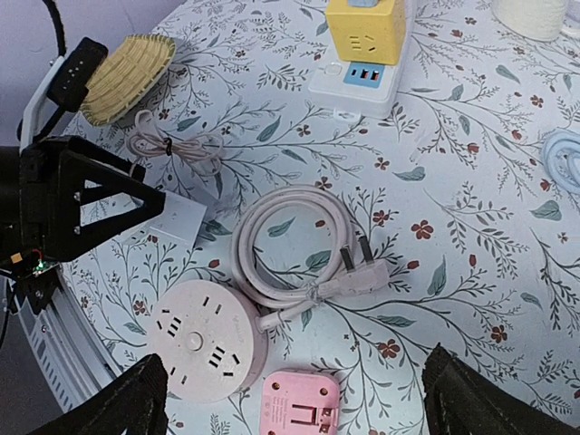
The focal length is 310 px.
As seen in the photo, from the gripper the yellow cube @ (367, 27) is off to the right.
With the plug @ (363, 270) and the white strip @ (328, 81) compared, the object at the smaller distance from the fingertips is the plug.
